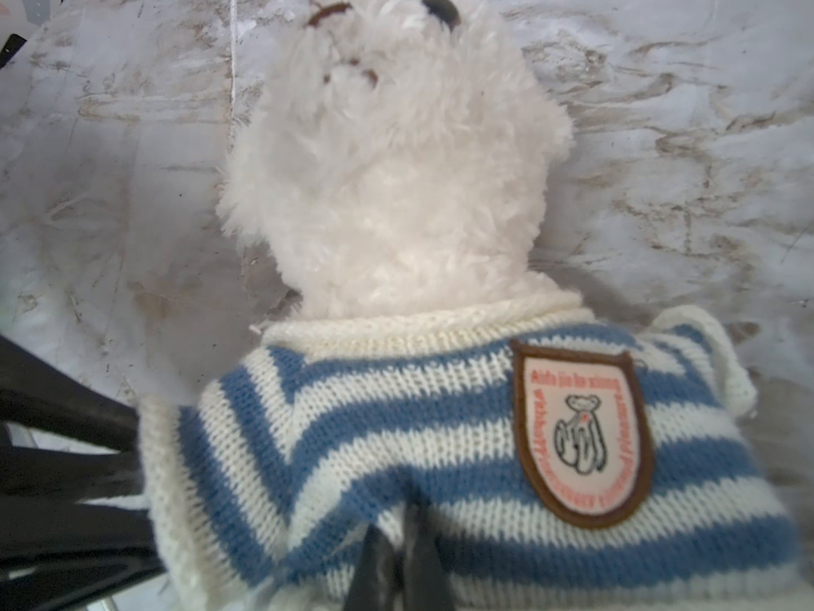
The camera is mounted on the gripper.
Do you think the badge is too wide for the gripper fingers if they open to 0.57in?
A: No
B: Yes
B
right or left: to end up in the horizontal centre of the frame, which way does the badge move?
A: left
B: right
A
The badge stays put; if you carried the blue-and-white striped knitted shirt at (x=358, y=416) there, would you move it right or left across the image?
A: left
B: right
B
